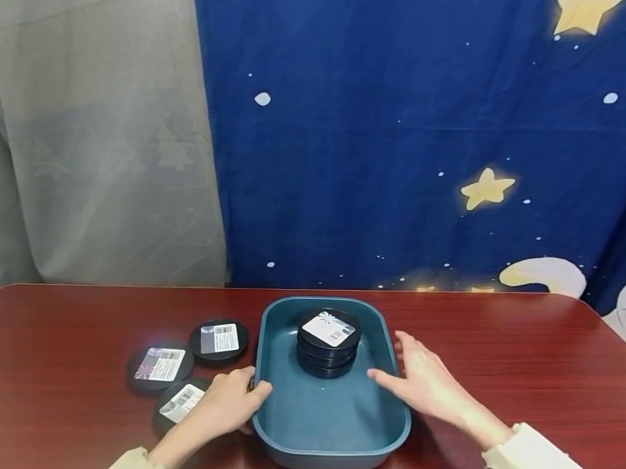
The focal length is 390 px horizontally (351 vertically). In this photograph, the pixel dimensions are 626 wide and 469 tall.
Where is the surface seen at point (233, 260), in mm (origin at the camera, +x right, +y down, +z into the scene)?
(-126, 46, 614)

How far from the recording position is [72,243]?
1.973ft

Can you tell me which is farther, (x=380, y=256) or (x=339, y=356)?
(x=380, y=256)

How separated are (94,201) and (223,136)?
0.228 metres

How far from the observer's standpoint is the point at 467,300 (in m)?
0.678

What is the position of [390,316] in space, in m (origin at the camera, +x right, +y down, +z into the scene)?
(0.124, 0.147, 0.627)

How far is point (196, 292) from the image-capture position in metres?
0.635

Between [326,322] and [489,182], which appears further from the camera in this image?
[489,182]

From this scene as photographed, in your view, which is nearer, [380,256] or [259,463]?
[259,463]

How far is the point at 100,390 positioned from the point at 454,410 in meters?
0.406

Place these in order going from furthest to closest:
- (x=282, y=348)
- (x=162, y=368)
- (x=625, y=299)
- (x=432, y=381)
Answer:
(x=625, y=299) > (x=282, y=348) > (x=162, y=368) > (x=432, y=381)

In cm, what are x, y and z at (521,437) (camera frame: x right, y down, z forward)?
(17.4, 18.9, 32.4)

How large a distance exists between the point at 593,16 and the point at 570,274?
1.368 ft

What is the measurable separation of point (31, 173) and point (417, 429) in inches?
24.27

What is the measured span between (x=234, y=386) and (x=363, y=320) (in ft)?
0.727

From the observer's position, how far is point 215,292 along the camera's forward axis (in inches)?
25.03

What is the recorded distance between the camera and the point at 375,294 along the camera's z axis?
2.204 ft

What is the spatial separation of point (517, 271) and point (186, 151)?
56.6 cm

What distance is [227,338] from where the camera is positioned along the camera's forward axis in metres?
0.524

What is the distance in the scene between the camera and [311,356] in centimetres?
50.1

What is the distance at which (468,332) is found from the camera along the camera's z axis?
0.602 meters

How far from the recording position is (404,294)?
26.72 inches

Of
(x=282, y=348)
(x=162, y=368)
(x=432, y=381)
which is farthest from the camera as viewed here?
(x=282, y=348)
